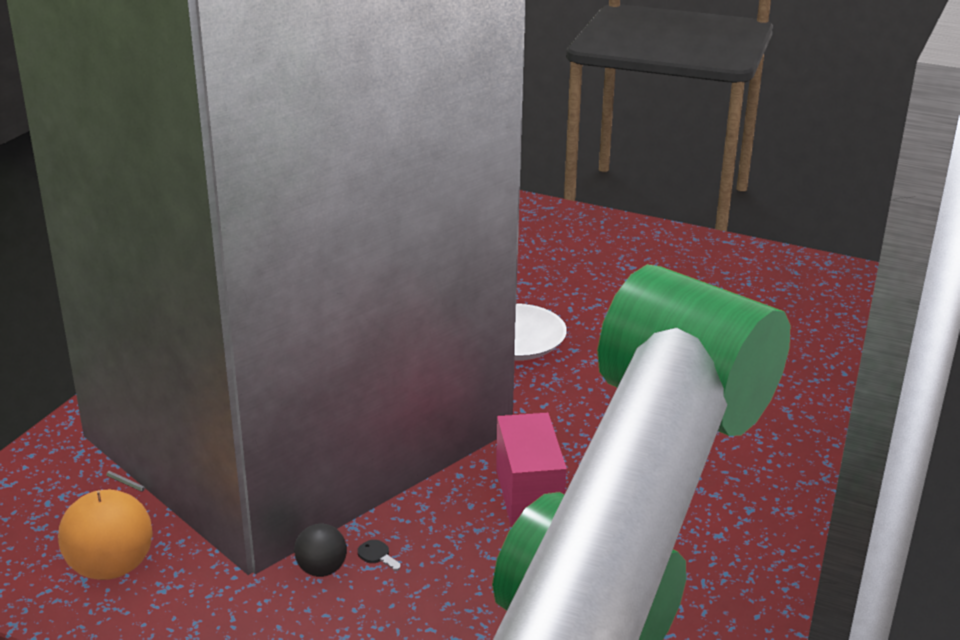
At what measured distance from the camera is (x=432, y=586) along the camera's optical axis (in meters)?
1.081

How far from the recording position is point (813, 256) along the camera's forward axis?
160.9 centimetres

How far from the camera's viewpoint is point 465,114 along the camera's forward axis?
3.480ft

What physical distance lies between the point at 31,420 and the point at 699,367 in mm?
1995

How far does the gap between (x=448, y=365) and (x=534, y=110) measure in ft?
9.392

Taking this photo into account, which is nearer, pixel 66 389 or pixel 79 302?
pixel 79 302

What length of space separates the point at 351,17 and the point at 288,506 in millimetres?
412

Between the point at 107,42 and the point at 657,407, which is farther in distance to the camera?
the point at 107,42

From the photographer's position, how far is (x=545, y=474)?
112.4 centimetres

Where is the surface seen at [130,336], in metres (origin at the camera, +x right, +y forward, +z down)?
(-0.297, 1.096, 0.014)

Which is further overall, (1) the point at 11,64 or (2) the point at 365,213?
(1) the point at 11,64

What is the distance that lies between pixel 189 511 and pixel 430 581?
0.739ft

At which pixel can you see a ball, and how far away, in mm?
[320,550], 1064 mm

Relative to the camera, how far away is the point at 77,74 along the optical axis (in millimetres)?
996

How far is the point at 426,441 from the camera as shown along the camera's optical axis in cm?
118.7

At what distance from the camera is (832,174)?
11.643ft

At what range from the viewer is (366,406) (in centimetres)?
111.0

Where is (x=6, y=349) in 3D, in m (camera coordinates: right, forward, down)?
(-0.997, 2.713, 0.062)
